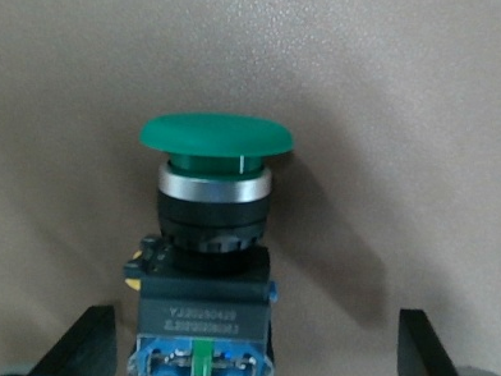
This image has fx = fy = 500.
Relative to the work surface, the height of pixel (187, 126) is 0.027 m.
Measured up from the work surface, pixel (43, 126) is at 0.000 m.
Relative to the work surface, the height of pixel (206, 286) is 0.026 m.
